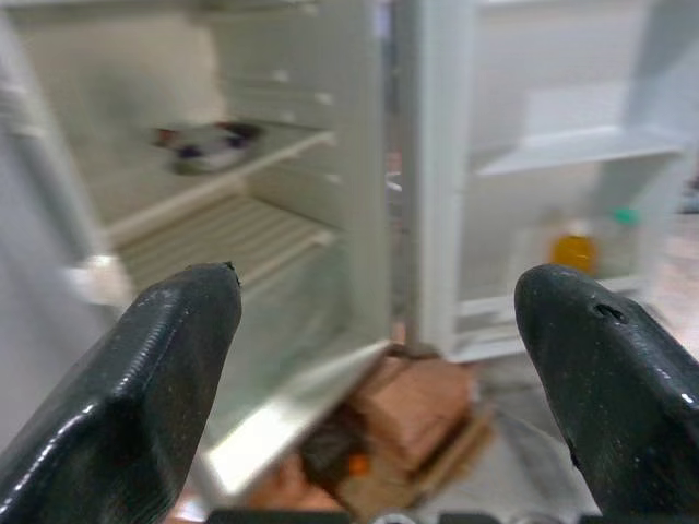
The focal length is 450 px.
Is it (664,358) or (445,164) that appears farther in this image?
(445,164)

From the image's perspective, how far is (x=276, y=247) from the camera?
27.76 inches

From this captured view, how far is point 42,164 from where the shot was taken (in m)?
0.312

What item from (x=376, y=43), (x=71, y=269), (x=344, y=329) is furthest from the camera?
(x=344, y=329)

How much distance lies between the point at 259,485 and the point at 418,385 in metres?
0.328

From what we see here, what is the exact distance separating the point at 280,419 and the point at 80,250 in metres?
0.467

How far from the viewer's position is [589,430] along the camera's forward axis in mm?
75

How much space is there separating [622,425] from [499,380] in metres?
1.063

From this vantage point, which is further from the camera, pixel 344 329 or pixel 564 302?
pixel 344 329

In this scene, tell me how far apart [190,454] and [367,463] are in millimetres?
894

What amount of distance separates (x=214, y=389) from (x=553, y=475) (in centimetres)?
96.0

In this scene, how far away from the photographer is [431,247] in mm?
657

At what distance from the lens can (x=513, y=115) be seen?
2.007 feet

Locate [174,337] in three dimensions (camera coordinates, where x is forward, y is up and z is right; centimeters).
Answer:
(6.7, -1.1, -2.7)

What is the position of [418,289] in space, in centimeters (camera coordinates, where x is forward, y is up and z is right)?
(74.7, -4.6, 11.1)

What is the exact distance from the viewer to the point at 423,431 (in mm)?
817

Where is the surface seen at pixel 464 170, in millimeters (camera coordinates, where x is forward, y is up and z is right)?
(558, 116, 141)

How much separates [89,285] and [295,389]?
1.519 ft

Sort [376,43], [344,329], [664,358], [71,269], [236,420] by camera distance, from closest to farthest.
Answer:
[664,358] → [71,269] → [376,43] → [236,420] → [344,329]

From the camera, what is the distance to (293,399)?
0.753m

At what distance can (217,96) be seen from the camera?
0.799m

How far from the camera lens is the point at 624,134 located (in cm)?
64.0

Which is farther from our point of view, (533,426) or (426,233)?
(533,426)
